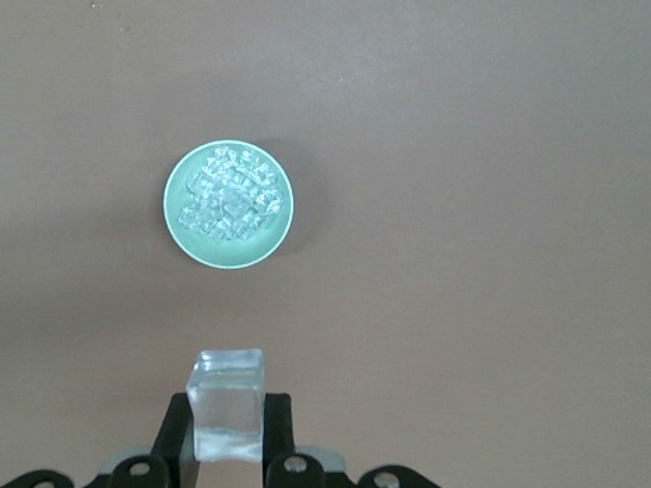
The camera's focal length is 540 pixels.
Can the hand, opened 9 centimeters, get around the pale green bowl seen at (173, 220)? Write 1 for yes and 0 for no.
0
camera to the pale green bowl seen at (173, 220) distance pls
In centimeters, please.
The pale green bowl seen at (173, 220) sits about 57.1 centimeters away.
